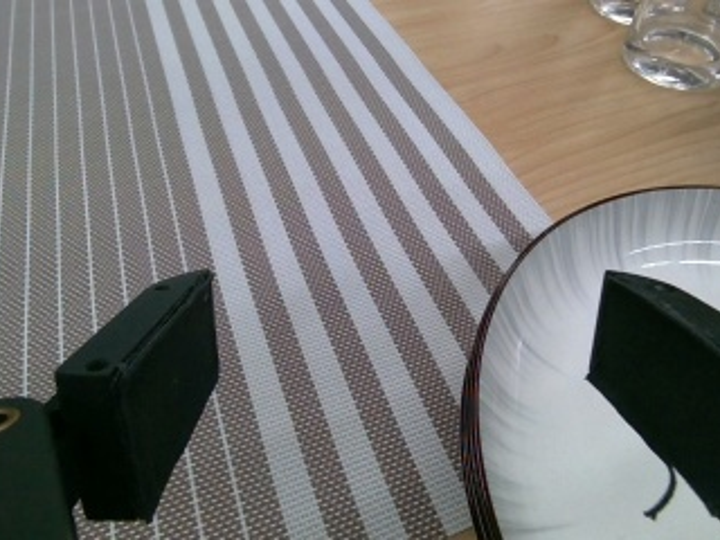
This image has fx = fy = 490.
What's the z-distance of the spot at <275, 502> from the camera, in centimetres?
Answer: Its depth is about 15.3 centimetres.
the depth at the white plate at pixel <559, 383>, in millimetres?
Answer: I'd say 154 millimetres.
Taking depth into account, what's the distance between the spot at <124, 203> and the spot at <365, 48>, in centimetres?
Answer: Looks like 18.0 centimetres.
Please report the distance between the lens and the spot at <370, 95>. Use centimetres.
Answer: It's 28.1 centimetres away.
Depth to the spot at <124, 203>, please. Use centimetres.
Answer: Around 22.9 centimetres.
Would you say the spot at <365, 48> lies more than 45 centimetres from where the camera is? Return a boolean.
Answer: False
